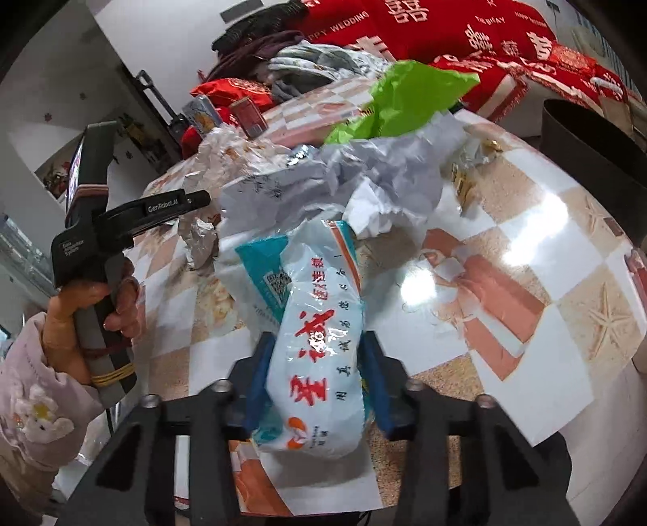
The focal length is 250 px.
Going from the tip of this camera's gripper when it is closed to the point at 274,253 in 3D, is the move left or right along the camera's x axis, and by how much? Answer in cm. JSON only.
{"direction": "left", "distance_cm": 2.0}

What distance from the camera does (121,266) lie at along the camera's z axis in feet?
0.441

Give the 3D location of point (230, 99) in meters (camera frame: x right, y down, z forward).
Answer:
(-0.304, -0.633, 0.685)

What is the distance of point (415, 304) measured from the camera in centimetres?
13.0

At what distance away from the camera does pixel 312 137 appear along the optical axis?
264 millimetres

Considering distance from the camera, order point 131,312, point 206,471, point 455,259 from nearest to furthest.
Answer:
point 206,471 → point 455,259 → point 131,312

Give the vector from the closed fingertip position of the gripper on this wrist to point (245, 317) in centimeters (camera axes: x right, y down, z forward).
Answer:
(-4.0, -1.4, 0.3)

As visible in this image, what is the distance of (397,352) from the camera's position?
0.120 meters

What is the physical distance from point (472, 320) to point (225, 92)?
0.971m

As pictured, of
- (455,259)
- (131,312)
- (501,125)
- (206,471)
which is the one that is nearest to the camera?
(206,471)

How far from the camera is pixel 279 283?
122mm

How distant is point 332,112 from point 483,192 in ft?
1.034

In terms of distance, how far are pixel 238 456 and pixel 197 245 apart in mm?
193

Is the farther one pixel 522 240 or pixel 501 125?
pixel 501 125

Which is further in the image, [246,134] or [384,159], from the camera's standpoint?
[246,134]

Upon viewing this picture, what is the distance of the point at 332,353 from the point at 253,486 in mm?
101

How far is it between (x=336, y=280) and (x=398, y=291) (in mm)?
49

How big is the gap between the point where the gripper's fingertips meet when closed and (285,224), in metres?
0.077

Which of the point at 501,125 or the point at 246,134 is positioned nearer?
the point at 246,134

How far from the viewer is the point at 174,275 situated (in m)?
0.255

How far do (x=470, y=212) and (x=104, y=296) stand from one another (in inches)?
10.45

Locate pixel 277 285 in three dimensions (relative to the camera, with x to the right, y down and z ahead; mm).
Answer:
(-19, 5, 122)

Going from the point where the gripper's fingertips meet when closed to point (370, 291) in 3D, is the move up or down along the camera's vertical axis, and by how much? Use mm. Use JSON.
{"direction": "up", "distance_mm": 28}

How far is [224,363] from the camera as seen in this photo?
0.160 meters

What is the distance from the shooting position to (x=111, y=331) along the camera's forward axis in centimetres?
14.0

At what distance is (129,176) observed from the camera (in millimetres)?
2080

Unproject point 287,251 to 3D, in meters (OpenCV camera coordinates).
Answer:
(-0.013, -0.012, 0.115)
